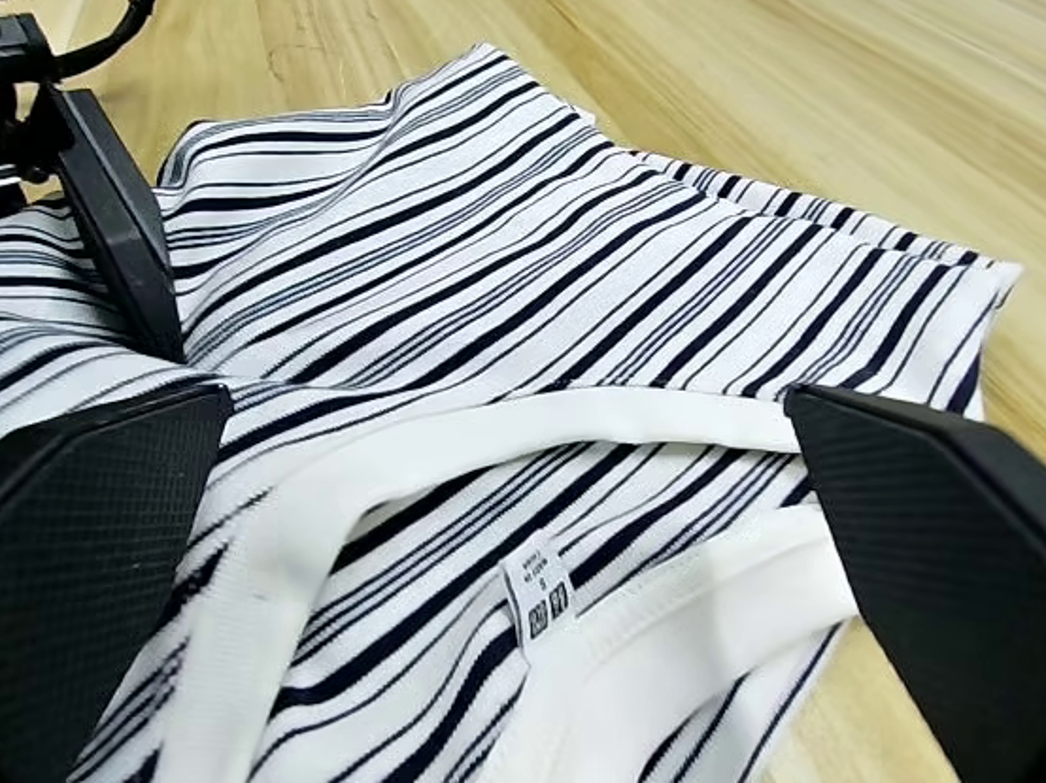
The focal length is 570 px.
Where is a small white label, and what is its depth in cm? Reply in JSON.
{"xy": [542, 604], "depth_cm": 11.0}
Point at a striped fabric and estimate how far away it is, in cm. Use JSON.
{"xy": [440, 246], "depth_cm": 17.8}
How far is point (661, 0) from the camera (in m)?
0.371
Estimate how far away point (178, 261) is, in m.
0.163
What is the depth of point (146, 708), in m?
0.090
